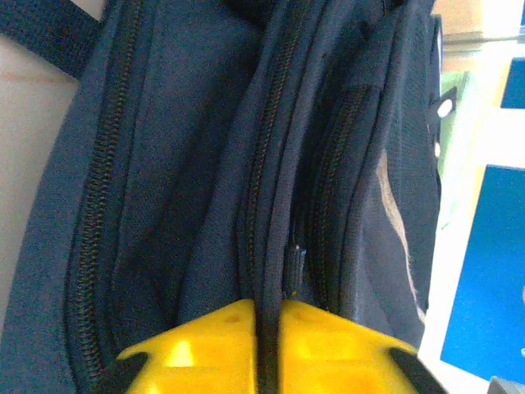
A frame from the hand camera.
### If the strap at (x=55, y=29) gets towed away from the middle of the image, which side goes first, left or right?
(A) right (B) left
B

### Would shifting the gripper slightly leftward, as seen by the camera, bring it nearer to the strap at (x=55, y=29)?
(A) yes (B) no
A

